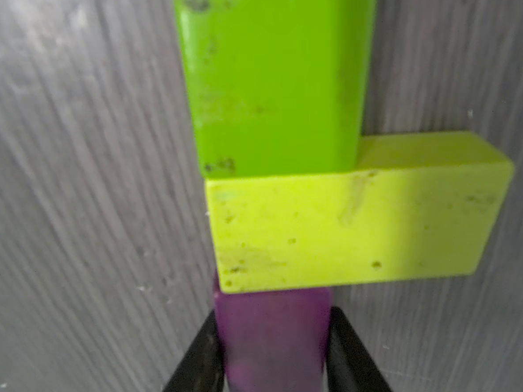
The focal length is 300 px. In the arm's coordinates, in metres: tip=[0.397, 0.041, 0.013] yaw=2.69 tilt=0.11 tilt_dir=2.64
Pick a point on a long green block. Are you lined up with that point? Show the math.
Long green block: pixel (292, 130)
Spot straight below the gripper: (284, 321)
Error right in the image ≈ -0.002 m
Error up in the image ≈ 0.068 m
Image right, in the arm's axes = (cos(yaw), sin(yaw)) = (cos(2.69), sin(2.69)) = (-0.900, 0.436)
Image up, in the arm's axes = (-sin(yaw), cos(yaw)) = (-0.436, -0.900)
Move = error right * image right + error up * image up = -0.002 * (-0.900, 0.436) + 0.068 * (-0.436, -0.900) = (-0.028, -0.062) m
New position = tip + move = (0.397, 0.041) + (-0.028, -0.062) = (0.369, -0.021) m
Distance to move = sqrt((-0.028)^2 + (-0.062)^2) = 0.068 m
Lined up (within 0.02 m)? 0.068 >= 0.02, so no
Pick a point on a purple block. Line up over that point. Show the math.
Purple block: pixel (271, 325)
Spot straight below the gripper: (284, 321)
Error right in the image ≈ -0.005 m
Error up in the image ≈ 0.018 m
Image right, in the arm's axes = (cos(yaw), sin(yaw)) = (cos(2.69), sin(2.69)) = (-0.900, 0.436)
Image up, in the arm's axes = (-sin(yaw), cos(yaw)) = (-0.436, -0.900)
Move = error right * image right + error up * image up = -0.005 * (-0.900, 0.436) + 0.018 * (-0.436, -0.900) = (-0.003, -0.018) m
New position = tip + move = (0.397, 0.041) + (-0.003, -0.018) = (0.394, 0.023) m
Distance to move = sqrt((-0.003)^2 + (-0.018)^2) = 0.018 m
Already lined up (within 0.02 m)? 0.018 < 0.02, so yes
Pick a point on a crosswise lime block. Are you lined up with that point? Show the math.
Crosswise lime block: pixel (392, 220)
Spot straight below the gripper: (284, 321)
Error right in the image ≈ 0.019 m
Error up in the image ≈ 0.050 m
Image right, in the arm's axes = (cos(yaw), sin(yaw)) = (cos(2.69), sin(2.69)) = (-0.900, 0.436)
Image up, in the arm's axes = (-sin(yaw), cos(yaw)) = (-0.436, -0.900)
Move = error right * image right + error up * image up = 0.019 * (-0.900, 0.436) + 0.050 * (-0.436, -0.900) = (-0.039, -0.037) m
New position = tip + move = (0.397, 0.041) + (-0.039, -0.037) = (0.358, 0.004) m
Distance to move = sqrt((-0.039)^2 + (-0.037)^2) = 0.054 m
Lined up (within 0.02 m)? 0.054 >= 0.02, so no
